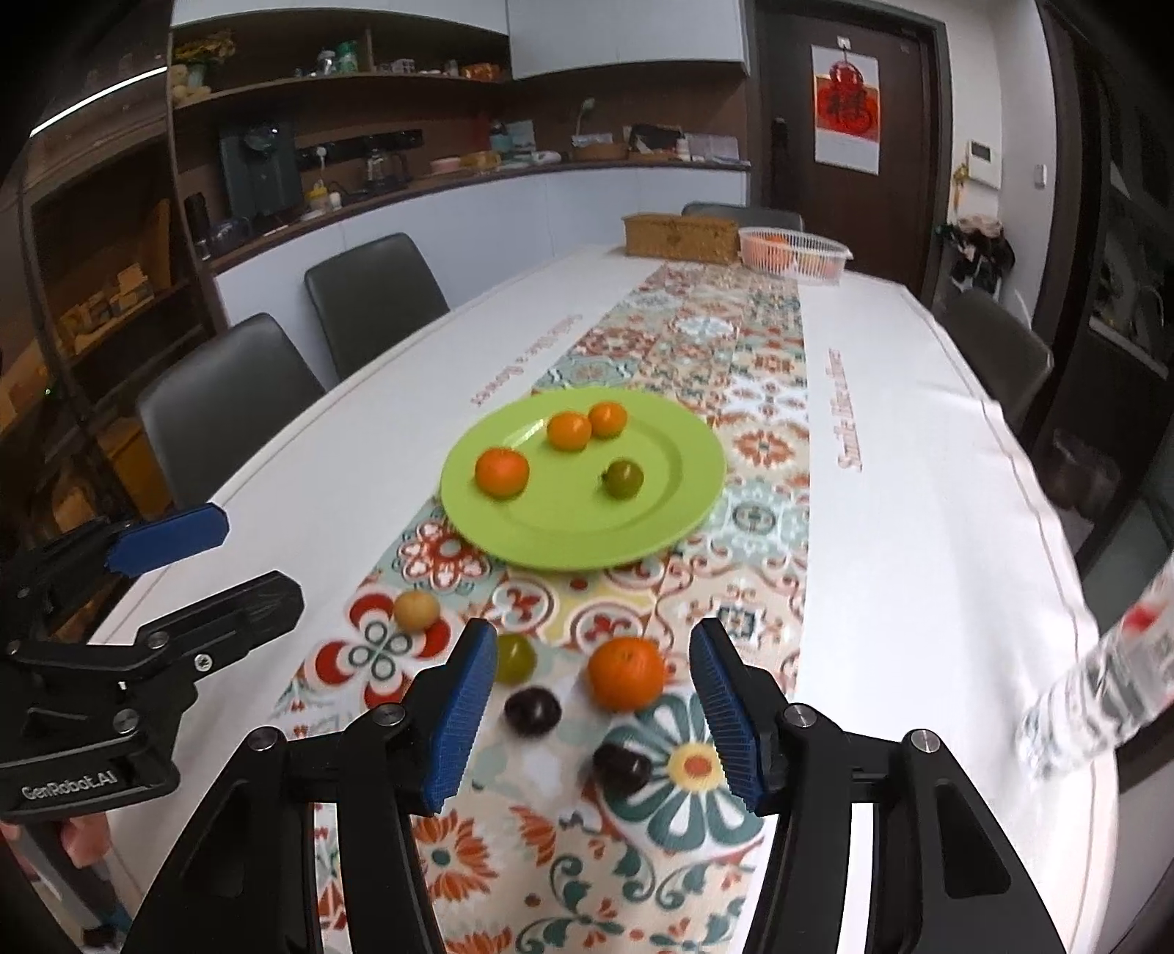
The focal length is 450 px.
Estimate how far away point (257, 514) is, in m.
0.36
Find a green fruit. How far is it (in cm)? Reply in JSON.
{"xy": [621, 478], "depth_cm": 31.9}
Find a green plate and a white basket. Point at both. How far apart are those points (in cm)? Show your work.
Green plate: pixel (564, 521), depth: about 31.9 cm
White basket: pixel (805, 256), depth: about 77.3 cm
Offset in the image plane: about 70.9 cm
Depth offset = 77.3 - 31.9 = 45.4 cm
Straight-line distance = sqrt(offset in the image plane^2 + depth offset^2) = sqrt(70.9^2 + 45.4^2) = 84.2 cm
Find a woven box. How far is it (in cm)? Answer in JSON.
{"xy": [654, 236], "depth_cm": 89.6}
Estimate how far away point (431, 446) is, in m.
0.41
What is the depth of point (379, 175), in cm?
119.0
